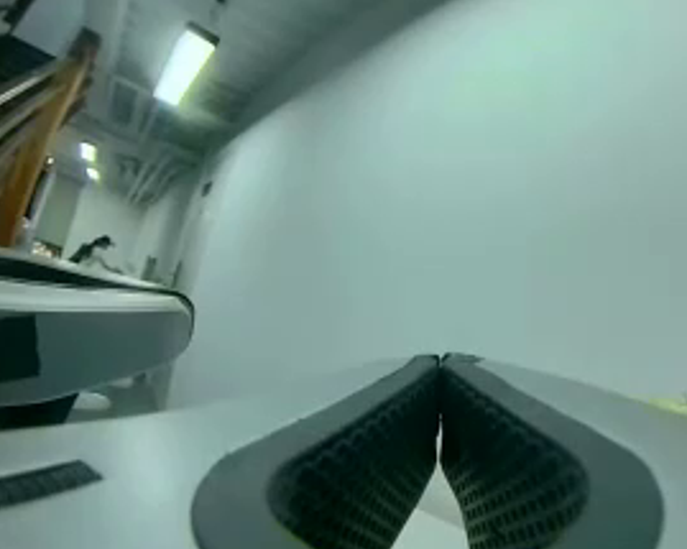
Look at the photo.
When you look at this picture and think about how far things are from the camera, which would you say is nearer, the spot at x=210, y=192 or the spot at x=351, y=282?
the spot at x=351, y=282

When you look at this picture and think about how far things are from the camera, which would you say is nearer, the spot at x=226, y=49 or the spot at x=450, y=88?
the spot at x=450, y=88

When you look at this picture and think about how far things are from the camera, which would you say is nearer, the spot at x=540, y=391 or the spot at x=593, y=90?
the spot at x=540, y=391

Report the depth value at the spot at x=333, y=70. Roughly is fine.
176cm

Could you tell me how far apart the spot at x=210, y=192 and the spot at x=226, y=49 really are? Roughly is fine.
107cm

Quick check: how far is the spot at x=351, y=282 from the spot at x=593, y=90? Roughly is fine.
85cm

